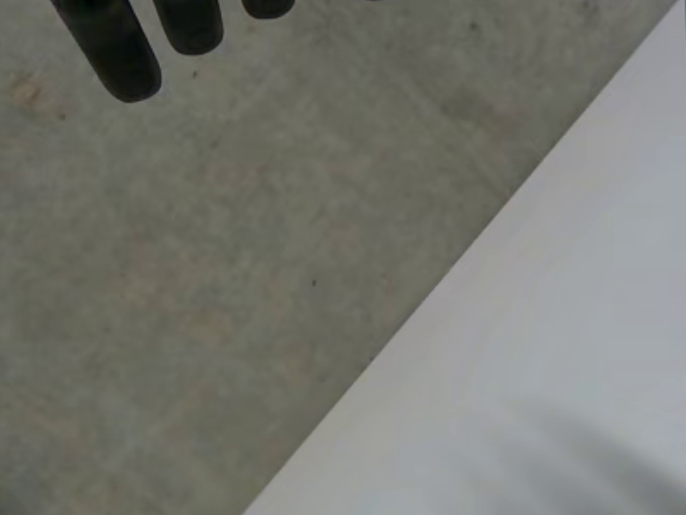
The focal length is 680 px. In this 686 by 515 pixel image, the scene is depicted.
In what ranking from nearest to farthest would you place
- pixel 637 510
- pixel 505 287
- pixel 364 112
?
pixel 637 510, pixel 505 287, pixel 364 112

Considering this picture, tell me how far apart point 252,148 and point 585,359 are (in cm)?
38.6

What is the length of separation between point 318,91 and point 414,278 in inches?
8.40

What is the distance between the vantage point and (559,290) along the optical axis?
0.482 meters

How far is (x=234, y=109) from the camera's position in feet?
2.134

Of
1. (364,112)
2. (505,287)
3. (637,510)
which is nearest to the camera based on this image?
(637,510)

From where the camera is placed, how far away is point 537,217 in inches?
24.12

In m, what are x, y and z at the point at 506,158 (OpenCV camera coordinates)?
(0.176, -0.106, 0.711)

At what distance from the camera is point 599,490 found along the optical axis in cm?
32.1

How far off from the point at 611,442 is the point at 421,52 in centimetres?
46.4

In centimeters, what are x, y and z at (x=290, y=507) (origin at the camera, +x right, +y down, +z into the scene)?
(-4.5, 22.1, 60.3)

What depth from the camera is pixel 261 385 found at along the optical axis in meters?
0.681

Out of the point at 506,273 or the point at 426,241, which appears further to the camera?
the point at 426,241

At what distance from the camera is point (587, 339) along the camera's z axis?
0.412 metres

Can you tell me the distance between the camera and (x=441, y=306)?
0.653m

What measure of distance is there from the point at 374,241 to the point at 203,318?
0.185 metres

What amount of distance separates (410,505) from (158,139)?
0.399 metres

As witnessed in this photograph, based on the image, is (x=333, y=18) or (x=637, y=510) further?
(x=333, y=18)

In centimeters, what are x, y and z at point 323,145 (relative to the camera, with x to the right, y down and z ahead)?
(-1.9, -11.1, 67.1)

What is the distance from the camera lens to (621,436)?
1.089 ft

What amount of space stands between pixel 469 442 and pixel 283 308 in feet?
0.934

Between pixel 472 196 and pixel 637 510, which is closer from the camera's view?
pixel 637 510

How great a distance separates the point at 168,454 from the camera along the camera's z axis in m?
0.669
